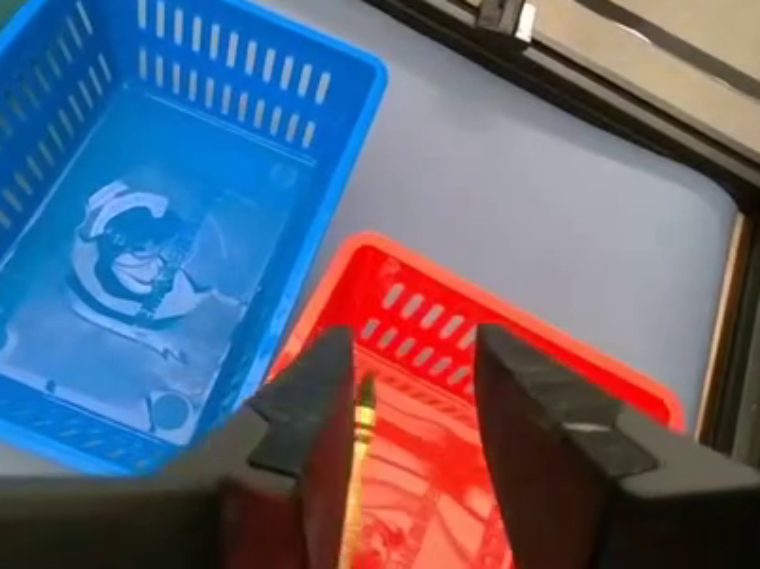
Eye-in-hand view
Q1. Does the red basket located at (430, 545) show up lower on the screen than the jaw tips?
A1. Yes.

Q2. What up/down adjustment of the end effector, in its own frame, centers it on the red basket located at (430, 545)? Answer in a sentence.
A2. The up/down offset of the red basket located at (430, 545) from the tool axis, in the end effector's frame, is 11 centimetres down.

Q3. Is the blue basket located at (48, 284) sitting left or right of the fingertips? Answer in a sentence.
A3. For the blue basket located at (48, 284), it's left.

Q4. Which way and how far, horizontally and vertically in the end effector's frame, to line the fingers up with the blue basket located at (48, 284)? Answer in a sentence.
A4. To center the blue basket located at (48, 284) on the tool axis, the gripper moves 12 centimetres left and 3 centimetres down.

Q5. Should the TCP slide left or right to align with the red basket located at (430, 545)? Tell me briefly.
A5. Right, I think.

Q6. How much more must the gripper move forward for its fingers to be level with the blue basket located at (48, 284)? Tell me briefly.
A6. Something like 10 centimetres.

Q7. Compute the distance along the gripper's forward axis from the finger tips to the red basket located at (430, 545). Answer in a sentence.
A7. The red basket located at (430, 545) is 6 centimetres ahead.

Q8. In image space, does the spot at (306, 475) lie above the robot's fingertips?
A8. No.

